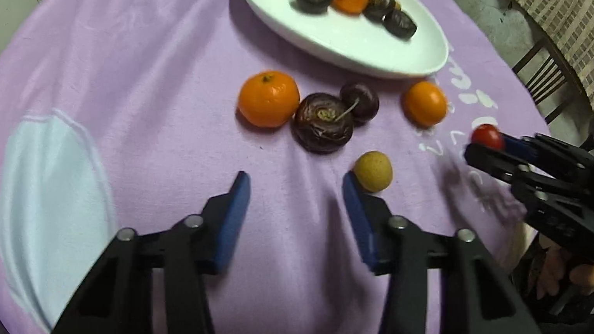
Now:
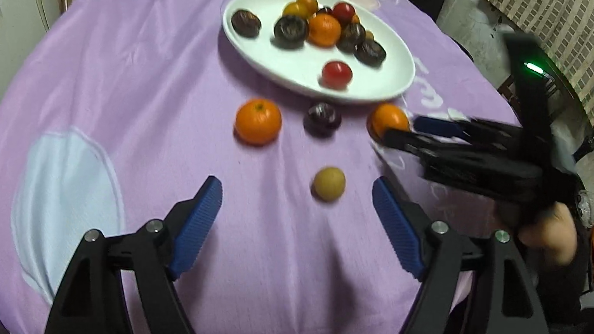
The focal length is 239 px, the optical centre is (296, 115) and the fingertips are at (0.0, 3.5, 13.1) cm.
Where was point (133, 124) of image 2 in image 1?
[126, 101]
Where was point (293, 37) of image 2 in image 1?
[318, 0]
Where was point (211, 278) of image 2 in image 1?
[228, 278]
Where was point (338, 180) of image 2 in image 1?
[385, 167]
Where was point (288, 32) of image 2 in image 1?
out of view
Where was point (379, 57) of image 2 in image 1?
[409, 29]
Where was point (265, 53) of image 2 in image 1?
[287, 15]
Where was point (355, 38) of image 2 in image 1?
[384, 7]
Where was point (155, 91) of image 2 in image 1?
[154, 59]
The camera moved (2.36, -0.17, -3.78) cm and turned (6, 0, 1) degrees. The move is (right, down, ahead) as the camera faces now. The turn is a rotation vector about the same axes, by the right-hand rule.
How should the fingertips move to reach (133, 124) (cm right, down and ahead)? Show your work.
In image 1: (126, 101)
Lens distortion: too large to triangulate
Depth by eye ≈ 17.0 cm
Right of the camera ≈ -14.0 cm
Down from the camera ≈ 0.8 cm
From the fingertips = (right, down, depth) - fingertips = (-14.0, 0.8, 17.0) - (0.0, 3.5, 13.1) = (-14.0, -2.7, 3.9) cm
Is that point where the fingertips would close? no
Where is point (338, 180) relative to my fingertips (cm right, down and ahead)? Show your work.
In image 1: (385, 167)
Lens distortion: small
Corrected for the turn = (385, 167) rotated by (-6, 0, -1) degrees = (389, 192)
Shift in x = 389 - 338 = 51 px
Pixels from centre = 389 - 296 = 93 px
Depth = (focal length × move right - pixels from centre × move ahead) / shift = (239 × 2.36 - 93 × (-3.78)) / 51 = (564.04 - (-351.54)) / 51 = 915.58 / 51 = 18.0 cm
Right of the camera ≈ 3.3 cm
Down from the camera ≈ 5.1 cm
From the fingertips = (right, down, depth) - fingertips = (3.3, 5.1, 18.0) - (0.0, 3.5, 13.1) = (3.3, 1.6, 4.9) cm
Is that point where the fingertips would close? no
